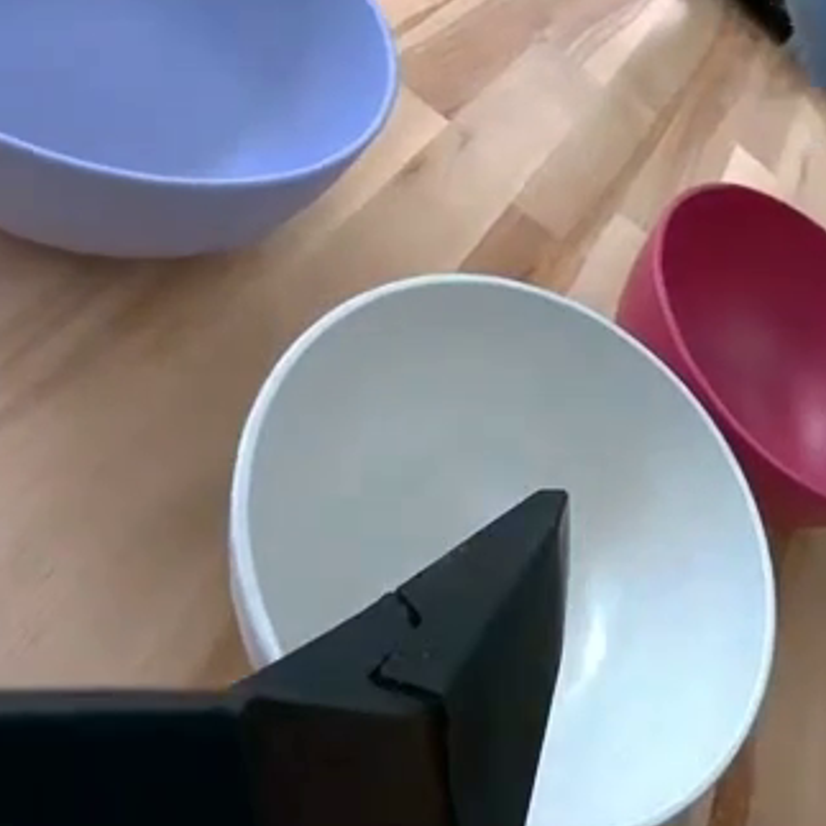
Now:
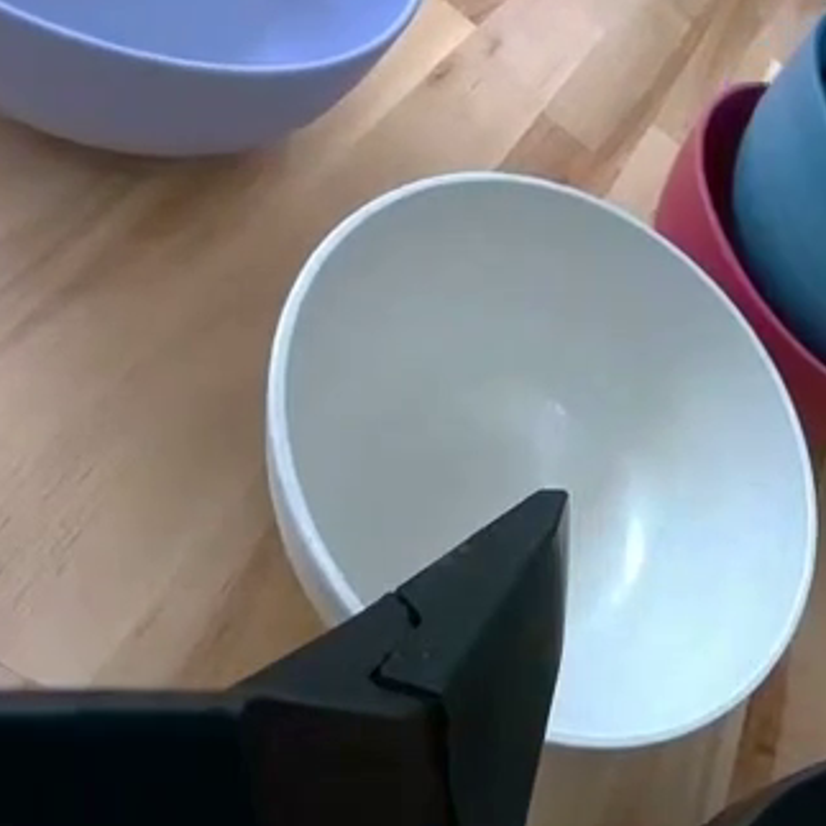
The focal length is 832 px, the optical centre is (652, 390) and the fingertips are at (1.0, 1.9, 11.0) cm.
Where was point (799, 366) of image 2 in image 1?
[757, 456]
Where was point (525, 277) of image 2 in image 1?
[491, 371]
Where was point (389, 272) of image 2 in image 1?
[358, 370]
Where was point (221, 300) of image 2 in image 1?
[191, 393]
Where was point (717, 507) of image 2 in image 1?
[677, 596]
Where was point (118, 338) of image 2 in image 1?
[88, 435]
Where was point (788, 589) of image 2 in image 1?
[746, 680]
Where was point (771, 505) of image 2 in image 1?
[729, 593]
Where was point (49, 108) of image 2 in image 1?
[27, 218]
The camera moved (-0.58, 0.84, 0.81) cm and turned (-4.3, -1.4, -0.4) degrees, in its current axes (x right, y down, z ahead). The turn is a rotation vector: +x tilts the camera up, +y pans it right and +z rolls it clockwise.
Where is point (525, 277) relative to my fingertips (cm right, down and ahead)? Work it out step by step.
Match in image 1: (491, 371)
Lens distortion: small
With the camera's turn undone = (491, 371) rotated by (4.3, 1.4, 0.4) degrees = (512, 307)
Shift in y = 307 - 277 = 30 px
Pixels from centre = 307 - 390 = -83 px
Depth = (focal length × move down - pixels from centre × move ahead) / shift = (832 × 0.84 - (-83) × 0.81) / 30 = (698.88 - (-67.23)) / 30 = 766.11 / 30 = 25.5 cm
Right of the camera = (x - centre x) × depth / focal length = (525 - 652) × 25.5 / 832 = -3.9 cm
Down from the camera = (y - centre y) × depth / focal length = (277 - 390) × 25.5 / 832 = -3.5 cm
Offset = (right, down, depth) - fingertips = (-3.9, -3.5, 25.5) - (1.0, 1.9, 11.0) = (-4.9, -5.4, 14.5) cm
Between the fingers? no
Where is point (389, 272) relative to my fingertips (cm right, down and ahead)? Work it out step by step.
Match in image 1: (358, 370)
Lens distortion: small
With the camera's turn undone = (358, 370) rotated by (4.3, 1.4, 0.4) degrees = (380, 306)
Shift in y = 306 - 272 = 34 px
Pixels from centre = 306 - 390 = -84 px
Depth = (focal length × move down - pixels from centre × move ahead) / shift = (832 × 0.84 - (-84) × 0.81) / 34 = (698.88 - (-68.04)) / 34 = 766.92 / 34 = 22.6 cm
Right of the camera = (x - centre x) × depth / focal length = (389 - 652) × 22.6 / 832 = -7.1 cm
Down from the camera = (y - centre y) × depth / focal length = (272 - 390) × 22.6 / 832 = -3.2 cm
Offset = (right, down, depth) - fingertips = (-7.1, -3.2, 22.6) - (1.0, 1.9, 11.0) = (-8.1, -5.1, 11.6) cm
Between the fingers? no
